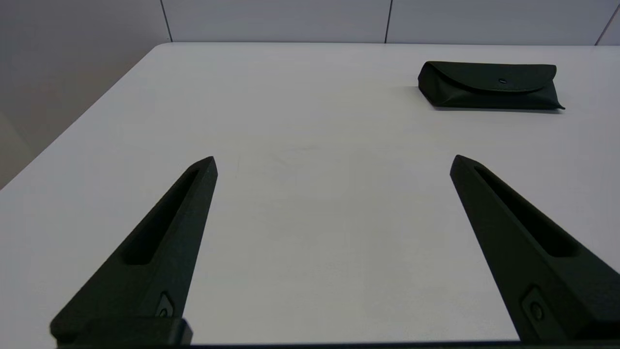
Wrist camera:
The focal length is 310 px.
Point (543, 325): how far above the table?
Its height is 12cm.
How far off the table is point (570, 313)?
Its height is 13cm.
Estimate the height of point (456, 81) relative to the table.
It's 3cm up.
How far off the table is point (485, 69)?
Its height is 4cm.
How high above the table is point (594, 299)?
Its height is 14cm.
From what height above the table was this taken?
The camera is at 20cm.
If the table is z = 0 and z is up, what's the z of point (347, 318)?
Its height is 0cm.
